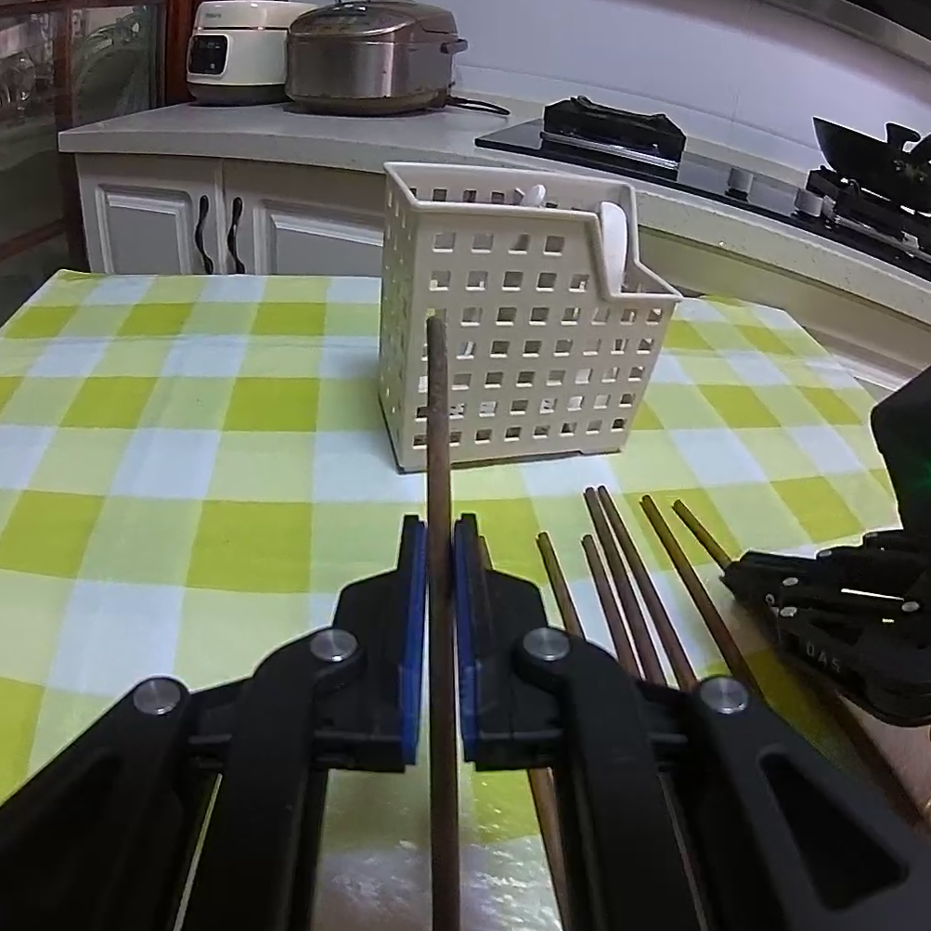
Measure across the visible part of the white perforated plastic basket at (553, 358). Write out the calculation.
Physical size ~ 16.4 cm
Edges: (523, 458), (535, 170)
Apparent size = sqrt((535 - 523)**2 + (458 - 170)**2) = 288 px
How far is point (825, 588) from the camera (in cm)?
19.2
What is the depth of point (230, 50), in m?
0.897
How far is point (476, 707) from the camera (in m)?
0.068
